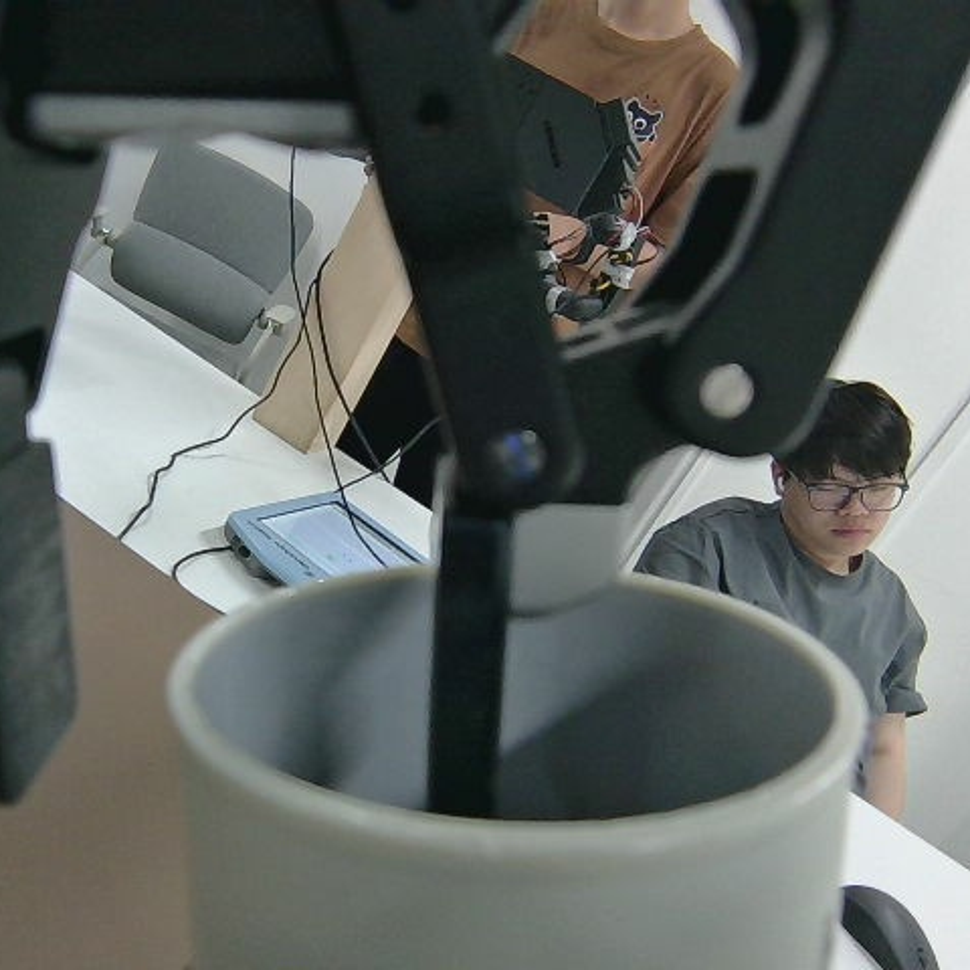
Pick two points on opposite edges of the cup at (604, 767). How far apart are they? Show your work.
Actual span ≈ 7.2 cm
Endpoints: (186, 767), (849, 767)
Span in pixels = 849 − 186 = 663 px
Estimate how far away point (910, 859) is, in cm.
107.0
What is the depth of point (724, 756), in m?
0.136
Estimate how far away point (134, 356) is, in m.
1.232
